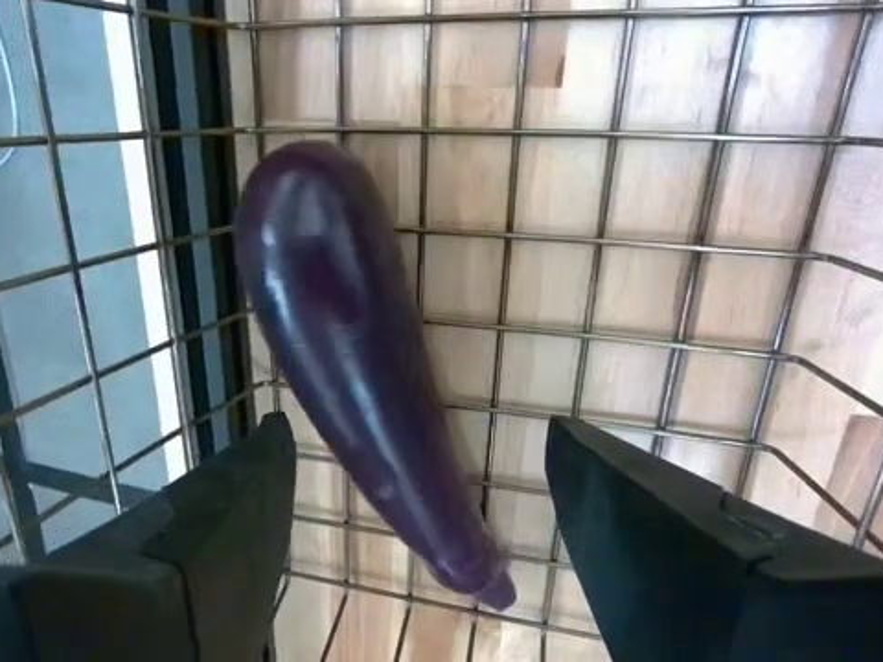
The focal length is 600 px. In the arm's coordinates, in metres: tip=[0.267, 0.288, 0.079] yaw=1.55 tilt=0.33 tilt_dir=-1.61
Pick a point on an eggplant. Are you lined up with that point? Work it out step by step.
Eggplant: at (357, 359)
Going straight down, the gripper lands at: (491, 313)
Gap right in the image ≈ -0.029 m
Gap up in the image ≈ -0.004 m
Image right, in the arm's axes = (cos(yaw), sin(yaw)) = (cos(1.55), sin(1.55)) = (0.021, 1.000)
Image up, in the arm's axes = (-sin(yaw), cos(yaw)) = (-1.000, 0.021)
Move = gap right × image right + gap up × image up = -0.029 × (0.021, 1.000) + (-0.004) × (-1.000, 0.021) = (0.003, -0.029) m
Goal = tip + move = (0.267, 0.288) + (0.003, -0.029) = (0.270, 0.259) m
Length of the move = √(0.003² + (-0.029)²) = 0.029 m
Lined up (within 0.02 m)? 0.029 ≥ 0.02, so no
